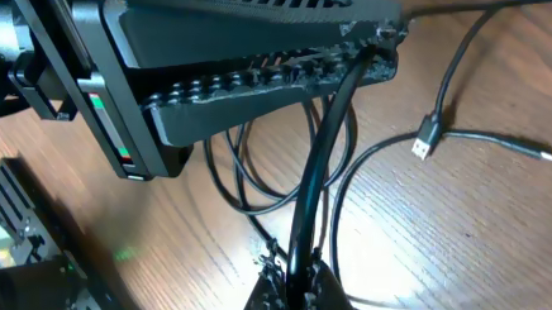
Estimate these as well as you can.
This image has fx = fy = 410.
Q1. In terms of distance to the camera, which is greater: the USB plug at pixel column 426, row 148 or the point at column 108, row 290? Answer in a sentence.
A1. Of the USB plug at pixel column 426, row 148 and the point at column 108, row 290, the more remote from the camera is the point at column 108, row 290.

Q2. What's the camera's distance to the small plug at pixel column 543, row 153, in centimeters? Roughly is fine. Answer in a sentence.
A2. In this image, the depth of the small plug at pixel column 543, row 153 is roughly 26 cm.

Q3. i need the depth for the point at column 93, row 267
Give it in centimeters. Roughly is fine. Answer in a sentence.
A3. The point at column 93, row 267 is at a depth of 46 cm.

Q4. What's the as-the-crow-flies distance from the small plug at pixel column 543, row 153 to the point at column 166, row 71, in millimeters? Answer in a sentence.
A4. The direct distance between the small plug at pixel column 543, row 153 and the point at column 166, row 71 works out to 245 mm.

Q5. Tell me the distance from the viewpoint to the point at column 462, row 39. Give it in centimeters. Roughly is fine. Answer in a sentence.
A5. Along the camera's viewing axis, the point at column 462, row 39 is 29 cm out.

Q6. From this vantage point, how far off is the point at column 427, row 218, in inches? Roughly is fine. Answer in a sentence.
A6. The distance between the lens and the point at column 427, row 218 is 11 in.

